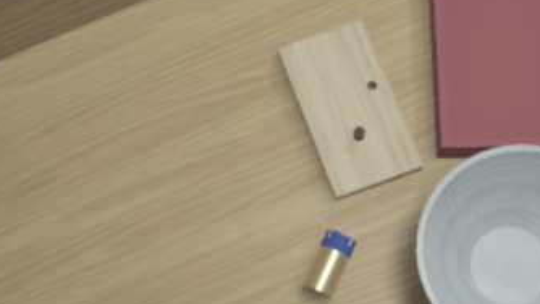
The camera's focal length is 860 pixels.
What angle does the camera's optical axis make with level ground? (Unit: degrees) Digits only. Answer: 72
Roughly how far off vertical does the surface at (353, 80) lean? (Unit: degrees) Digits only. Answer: 90
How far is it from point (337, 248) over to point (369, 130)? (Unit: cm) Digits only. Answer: 10.7
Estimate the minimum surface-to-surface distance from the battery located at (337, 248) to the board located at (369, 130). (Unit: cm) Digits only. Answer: 2.8
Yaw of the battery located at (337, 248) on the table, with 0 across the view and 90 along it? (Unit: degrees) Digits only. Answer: 65
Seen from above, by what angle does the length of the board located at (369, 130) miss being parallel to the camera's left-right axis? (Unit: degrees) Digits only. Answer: 70
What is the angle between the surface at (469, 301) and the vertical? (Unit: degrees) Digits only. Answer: 39
